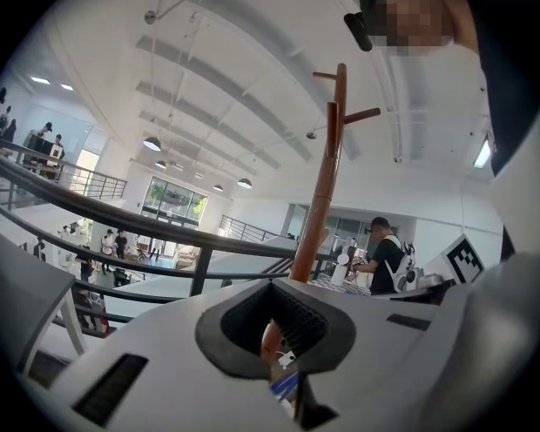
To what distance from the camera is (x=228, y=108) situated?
2802 millimetres

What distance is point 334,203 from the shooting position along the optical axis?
3206 millimetres

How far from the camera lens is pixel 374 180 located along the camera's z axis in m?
2.64

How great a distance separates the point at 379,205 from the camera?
2469 millimetres

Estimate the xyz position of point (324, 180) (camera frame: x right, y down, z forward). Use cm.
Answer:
(9.2, -6.0, 20.8)

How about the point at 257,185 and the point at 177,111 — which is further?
the point at 257,185

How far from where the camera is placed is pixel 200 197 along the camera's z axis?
19.434 feet

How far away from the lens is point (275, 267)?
3080mm

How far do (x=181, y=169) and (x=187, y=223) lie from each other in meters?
2.51

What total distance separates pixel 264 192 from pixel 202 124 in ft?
10.67

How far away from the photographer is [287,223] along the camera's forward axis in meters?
4.53

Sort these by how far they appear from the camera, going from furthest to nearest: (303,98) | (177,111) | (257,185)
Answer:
(257,185) > (177,111) > (303,98)

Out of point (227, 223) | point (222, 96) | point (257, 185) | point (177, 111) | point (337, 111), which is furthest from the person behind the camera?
point (227, 223)

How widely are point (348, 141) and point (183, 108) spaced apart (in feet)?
14.83

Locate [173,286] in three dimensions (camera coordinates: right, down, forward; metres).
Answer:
(-1.503, 1.095, 1.657)

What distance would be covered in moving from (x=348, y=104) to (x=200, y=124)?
4.03m

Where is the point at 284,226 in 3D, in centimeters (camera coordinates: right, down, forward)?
(48.0, 36.6, 437.1)

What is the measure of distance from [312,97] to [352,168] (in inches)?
83.45

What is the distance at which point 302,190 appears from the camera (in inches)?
159.72

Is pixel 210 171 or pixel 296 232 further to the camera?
pixel 210 171

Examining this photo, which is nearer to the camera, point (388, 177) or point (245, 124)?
point (388, 177)

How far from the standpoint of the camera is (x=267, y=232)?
4.64m

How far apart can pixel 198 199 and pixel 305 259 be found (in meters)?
6.74
